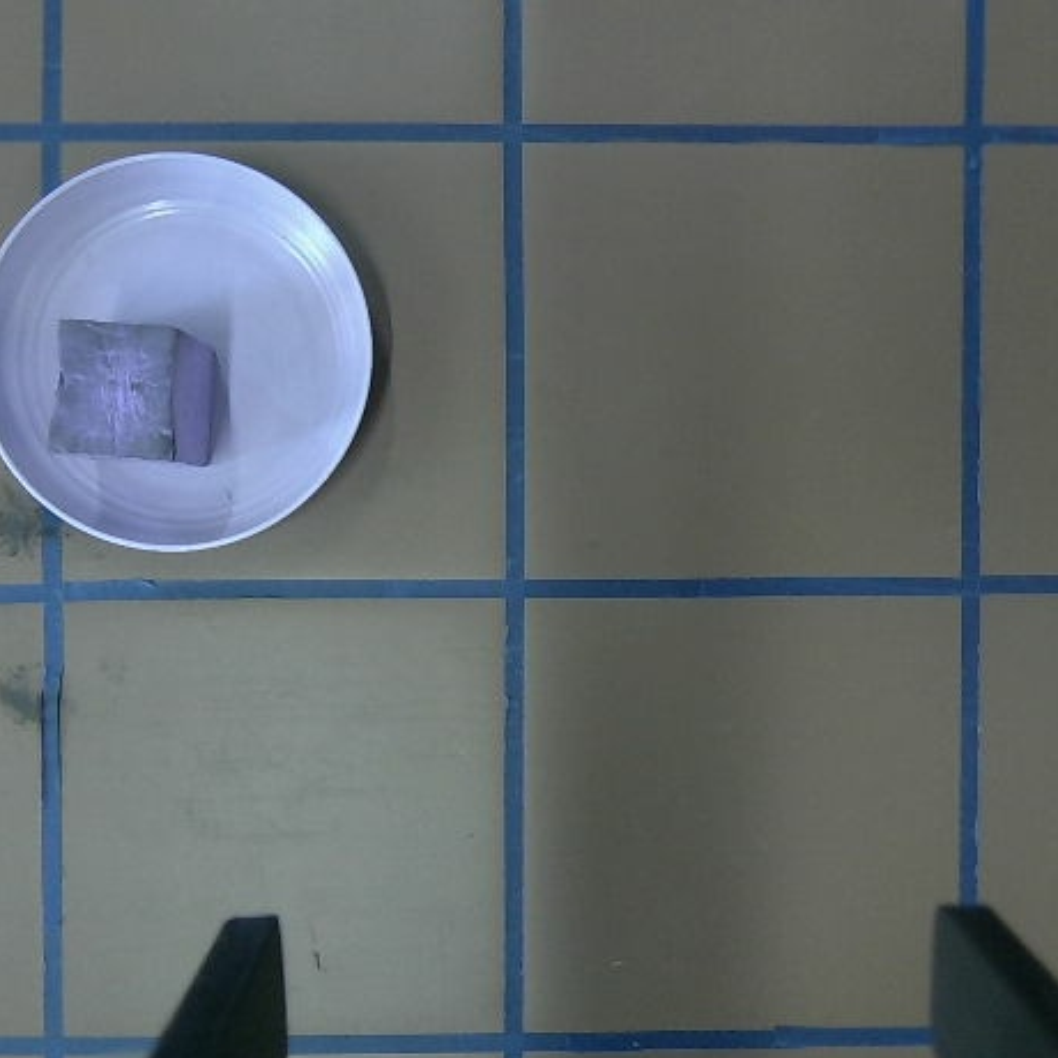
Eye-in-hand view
The purple block is approximately 76 mm in width.
